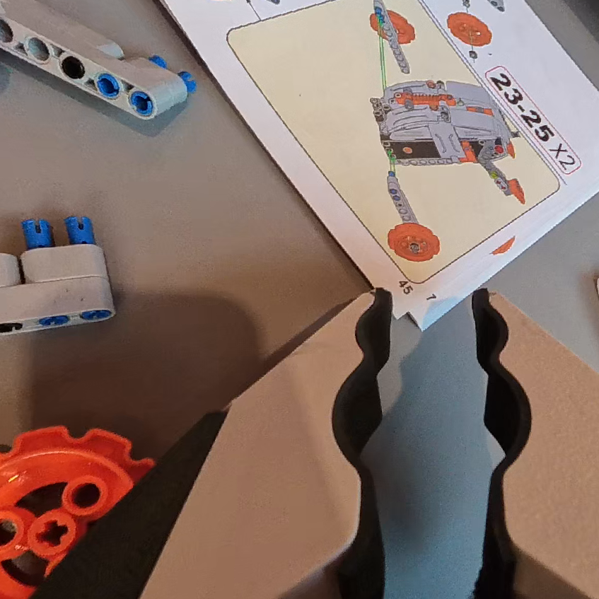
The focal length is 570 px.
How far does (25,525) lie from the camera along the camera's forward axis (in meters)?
0.117

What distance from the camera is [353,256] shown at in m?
0.160

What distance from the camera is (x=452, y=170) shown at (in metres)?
0.177

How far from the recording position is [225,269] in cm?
15.5

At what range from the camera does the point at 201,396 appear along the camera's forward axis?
0.142 m

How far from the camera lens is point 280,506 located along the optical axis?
78mm

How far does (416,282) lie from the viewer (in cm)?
16.0
